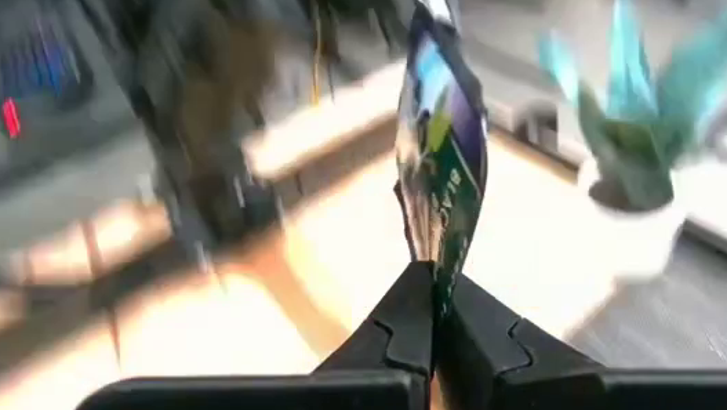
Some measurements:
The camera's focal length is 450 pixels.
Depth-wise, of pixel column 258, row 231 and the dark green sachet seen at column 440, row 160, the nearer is the dark green sachet seen at column 440, row 160.
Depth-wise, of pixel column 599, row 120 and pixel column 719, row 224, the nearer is pixel column 599, row 120.
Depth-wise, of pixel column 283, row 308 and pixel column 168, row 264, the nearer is pixel column 283, row 308.
